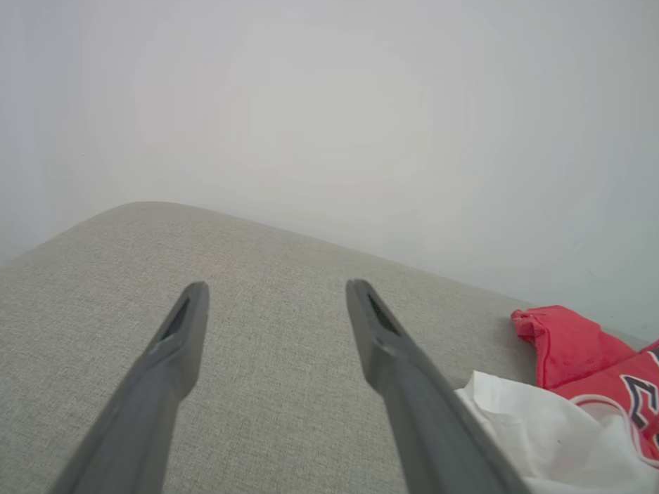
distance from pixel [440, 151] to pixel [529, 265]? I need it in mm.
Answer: approx. 274 mm
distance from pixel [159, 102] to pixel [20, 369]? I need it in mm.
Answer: approx. 549 mm
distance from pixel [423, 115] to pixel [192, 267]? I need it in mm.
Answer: approx. 441 mm
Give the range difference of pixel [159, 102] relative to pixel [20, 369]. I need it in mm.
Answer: approx. 409 mm
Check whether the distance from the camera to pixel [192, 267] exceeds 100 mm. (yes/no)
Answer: yes
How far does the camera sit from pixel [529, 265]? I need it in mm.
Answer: approx. 674 mm
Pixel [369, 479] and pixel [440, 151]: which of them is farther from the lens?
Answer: pixel [440, 151]
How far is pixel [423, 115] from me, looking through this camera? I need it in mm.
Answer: approx. 583 mm
